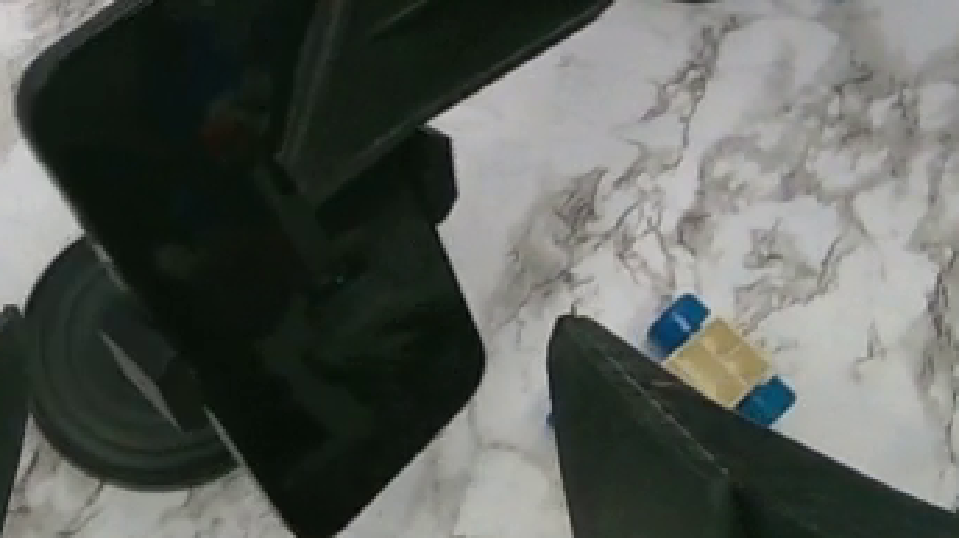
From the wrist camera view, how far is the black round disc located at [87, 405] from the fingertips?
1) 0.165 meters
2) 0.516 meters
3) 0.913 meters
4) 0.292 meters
4
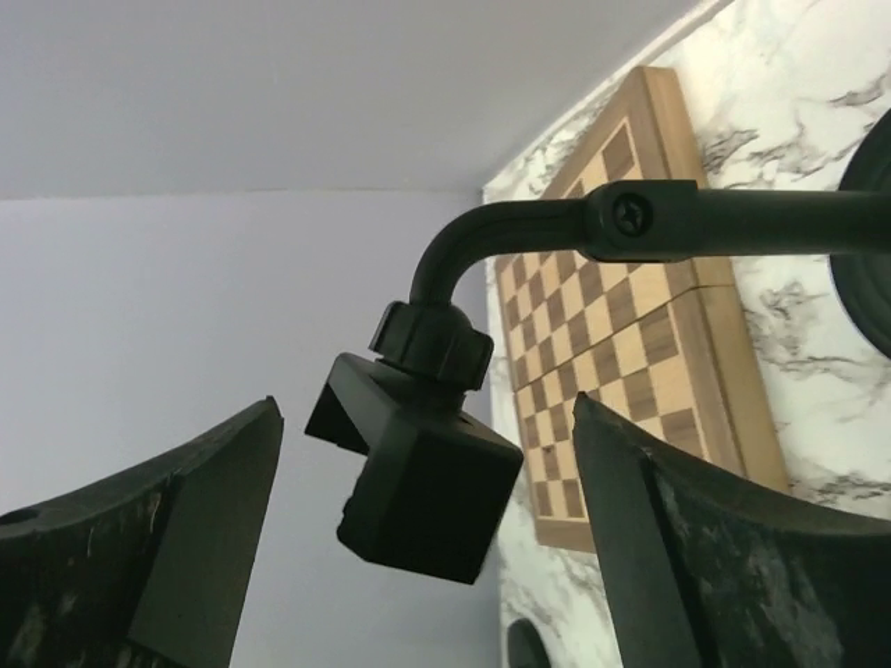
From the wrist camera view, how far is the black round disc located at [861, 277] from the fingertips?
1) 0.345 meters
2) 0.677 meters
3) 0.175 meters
3
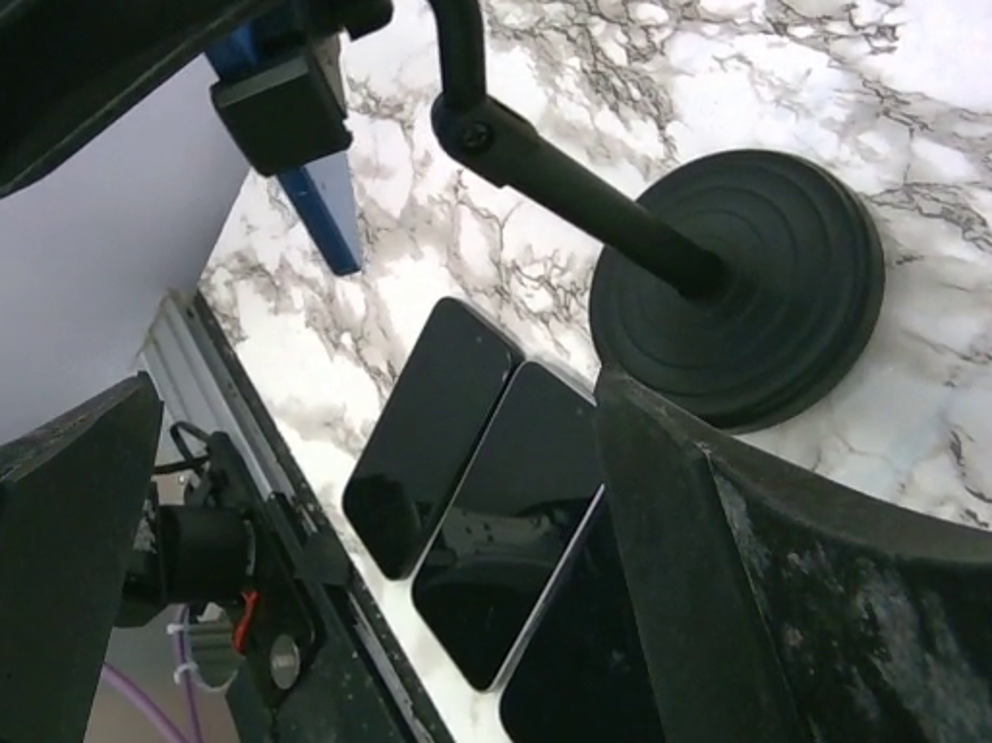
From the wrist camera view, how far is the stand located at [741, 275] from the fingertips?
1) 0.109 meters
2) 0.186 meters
2
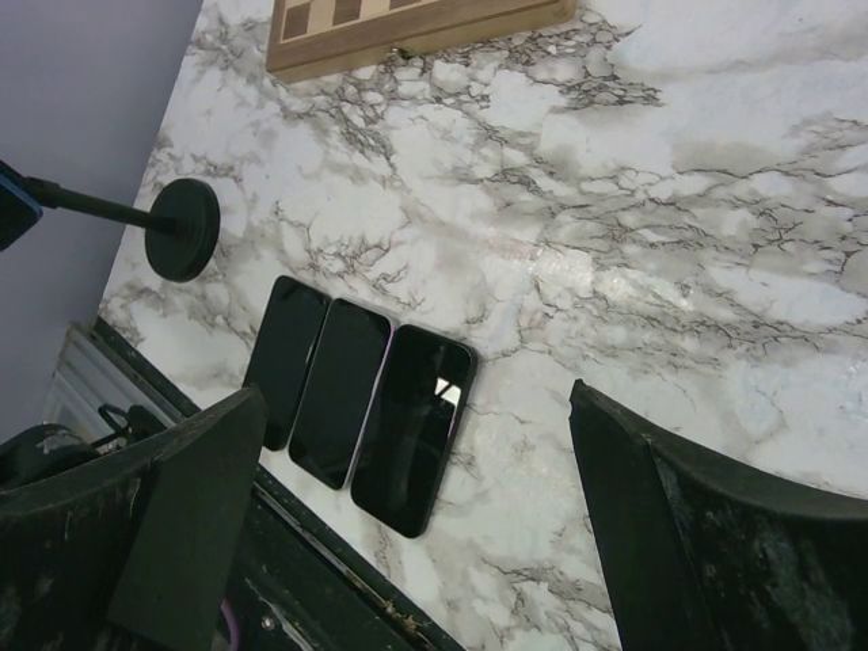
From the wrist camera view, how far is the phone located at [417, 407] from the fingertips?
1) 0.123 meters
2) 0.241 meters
2
